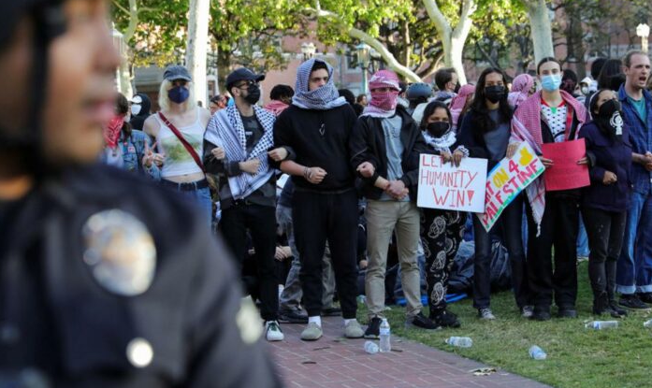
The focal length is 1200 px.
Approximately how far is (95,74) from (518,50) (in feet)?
185

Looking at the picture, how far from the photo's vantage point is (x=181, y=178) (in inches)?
371

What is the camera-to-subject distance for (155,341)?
158 cm

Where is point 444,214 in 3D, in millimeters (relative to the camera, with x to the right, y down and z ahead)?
(1007, 174, 10190)

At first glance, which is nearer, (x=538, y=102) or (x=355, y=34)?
(x=538, y=102)

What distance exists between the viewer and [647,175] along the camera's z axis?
10947 millimetres

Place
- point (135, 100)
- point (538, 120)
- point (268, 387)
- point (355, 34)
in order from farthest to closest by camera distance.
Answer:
point (355, 34) → point (135, 100) → point (538, 120) → point (268, 387)

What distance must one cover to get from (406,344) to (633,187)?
2.90 meters

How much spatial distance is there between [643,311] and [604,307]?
47cm

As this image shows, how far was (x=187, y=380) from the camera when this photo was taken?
1657mm

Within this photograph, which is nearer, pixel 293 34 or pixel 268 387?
pixel 268 387

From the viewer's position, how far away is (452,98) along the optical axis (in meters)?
13.9

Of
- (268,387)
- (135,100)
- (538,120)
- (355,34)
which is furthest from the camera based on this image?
(355,34)

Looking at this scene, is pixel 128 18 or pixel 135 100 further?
pixel 128 18

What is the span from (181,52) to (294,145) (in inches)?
1598

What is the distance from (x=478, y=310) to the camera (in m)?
10.6

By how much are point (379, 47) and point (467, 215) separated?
30.6 meters

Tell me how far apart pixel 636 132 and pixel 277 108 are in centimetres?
380

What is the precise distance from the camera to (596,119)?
33.8 ft

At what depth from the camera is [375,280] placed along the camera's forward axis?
32.3 ft

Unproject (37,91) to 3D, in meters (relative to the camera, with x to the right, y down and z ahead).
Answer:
(-0.36, -0.13, 1.47)

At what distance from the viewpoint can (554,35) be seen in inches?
2440

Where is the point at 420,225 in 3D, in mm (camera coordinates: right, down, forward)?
(804, 271, 10226)
